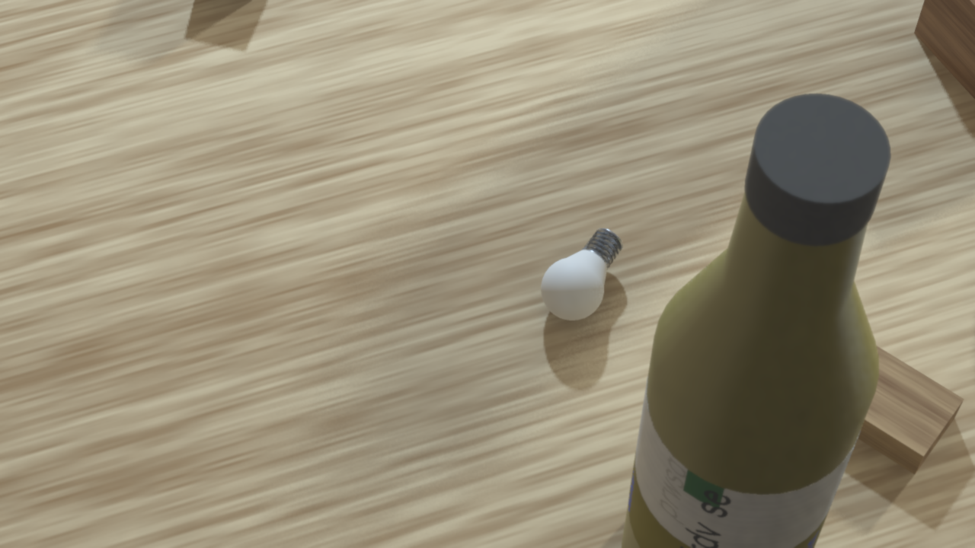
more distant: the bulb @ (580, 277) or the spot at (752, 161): The bulb @ (580, 277)
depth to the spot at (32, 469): 59.3cm
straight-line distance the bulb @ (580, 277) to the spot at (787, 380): 18.8cm
